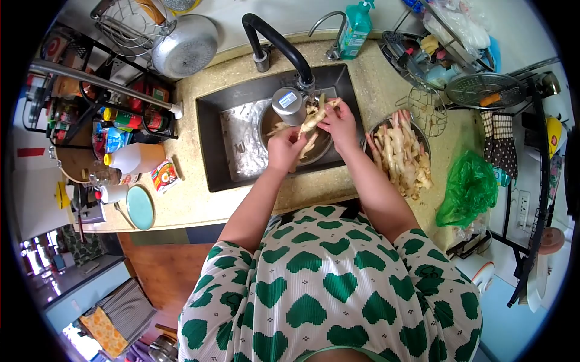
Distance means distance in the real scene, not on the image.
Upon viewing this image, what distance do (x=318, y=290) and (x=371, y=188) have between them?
24.8 cm

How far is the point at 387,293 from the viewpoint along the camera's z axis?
0.173m

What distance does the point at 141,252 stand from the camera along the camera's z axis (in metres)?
1.464

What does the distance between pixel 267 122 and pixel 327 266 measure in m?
0.600

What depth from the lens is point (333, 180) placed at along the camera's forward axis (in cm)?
58.4

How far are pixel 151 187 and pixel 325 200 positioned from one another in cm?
68.3

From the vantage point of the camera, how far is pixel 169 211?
1.957 feet

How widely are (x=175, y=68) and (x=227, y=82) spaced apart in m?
0.226

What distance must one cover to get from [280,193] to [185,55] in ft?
1.622

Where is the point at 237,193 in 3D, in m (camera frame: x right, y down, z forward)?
(-0.191, 0.067, 0.588)

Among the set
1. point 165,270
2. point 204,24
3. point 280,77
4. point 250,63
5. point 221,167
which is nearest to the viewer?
point 204,24

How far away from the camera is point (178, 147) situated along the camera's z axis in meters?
0.585

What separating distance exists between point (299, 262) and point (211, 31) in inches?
21.58

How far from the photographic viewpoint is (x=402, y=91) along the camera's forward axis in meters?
0.560

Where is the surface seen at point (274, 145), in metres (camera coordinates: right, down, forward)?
(-0.052, -0.069, 0.463)

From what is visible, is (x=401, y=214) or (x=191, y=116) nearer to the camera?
(x=401, y=214)

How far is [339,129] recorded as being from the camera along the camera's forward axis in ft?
1.384

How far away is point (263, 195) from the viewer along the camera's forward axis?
0.421 metres

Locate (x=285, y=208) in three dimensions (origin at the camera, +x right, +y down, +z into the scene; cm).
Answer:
(-3.1, 11.5, 59.4)

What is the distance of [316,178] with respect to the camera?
583 millimetres

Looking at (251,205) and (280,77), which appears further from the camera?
(280,77)

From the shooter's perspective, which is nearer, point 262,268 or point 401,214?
point 262,268

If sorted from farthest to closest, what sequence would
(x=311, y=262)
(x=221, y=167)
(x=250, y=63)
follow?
(x=221, y=167), (x=250, y=63), (x=311, y=262)
